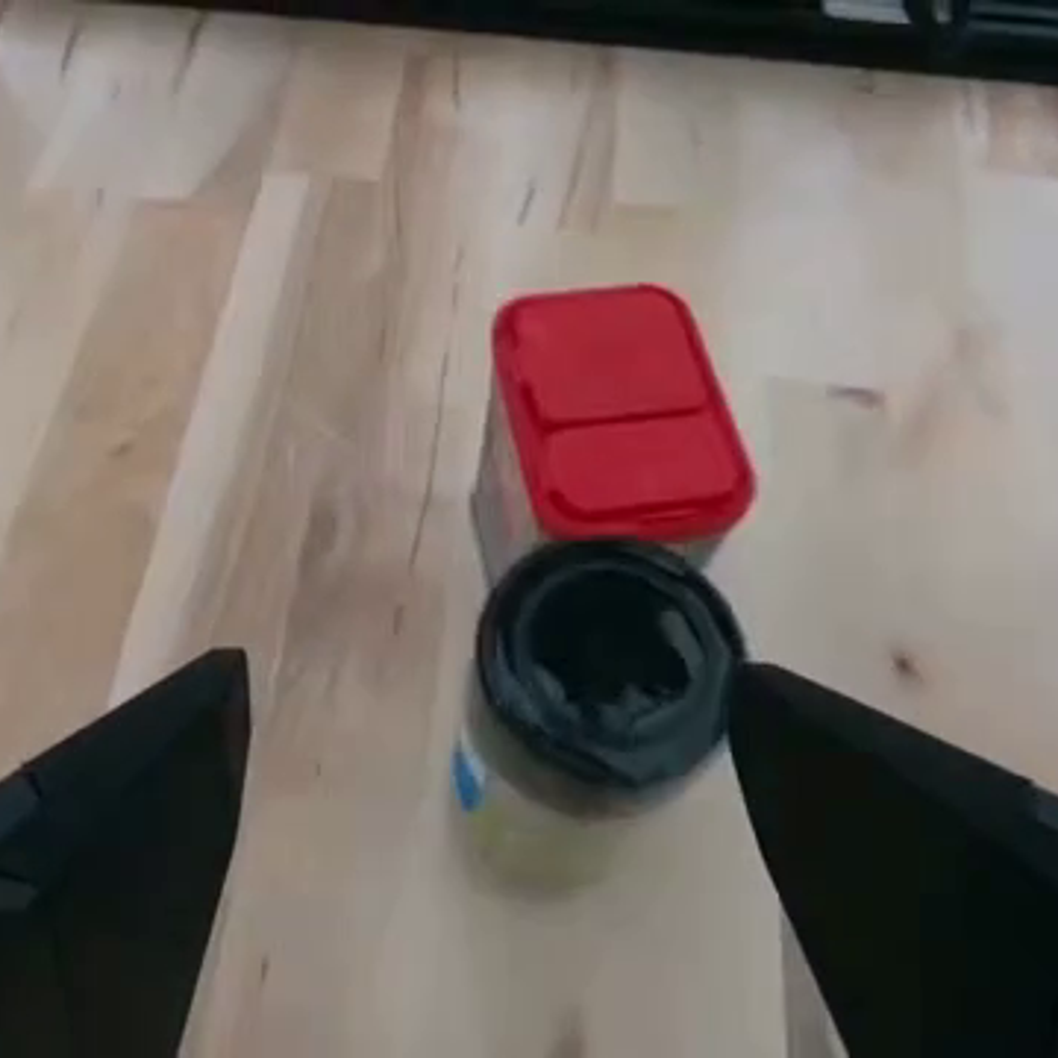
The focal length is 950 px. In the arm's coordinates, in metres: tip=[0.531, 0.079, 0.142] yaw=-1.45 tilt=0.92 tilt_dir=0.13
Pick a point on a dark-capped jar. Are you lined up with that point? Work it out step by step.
Dark-capped jar: pixel (606, 692)
Going straight down, the gripper lands at: (455, 927)
Offset right in the picture ~ 0.020 m
Offset up in the picture ~ 0.017 m
Picture right, in the arm's axes = (cos(yaw), sin(yaw)) = (cos(-1.45), sin(-1.45)) = (0.121, -0.993)
Picture up, in the arm's axes = (-sin(yaw), cos(yaw)) = (0.993, 0.121)
Move = offset right * picture right + offset up * picture up = 0.020 * (0.121, -0.993) + 0.017 * (0.993, 0.121) = (0.019, -0.018) m
Goal = tip + move = (0.531, 0.079) + (0.019, -0.018) = (0.550, 0.061) m
Length of the move = sqrt(0.019**2 + (-0.018)**2) = 0.026 m
Lined up (within 0.02 m)? 0.026 >= 0.02, so no
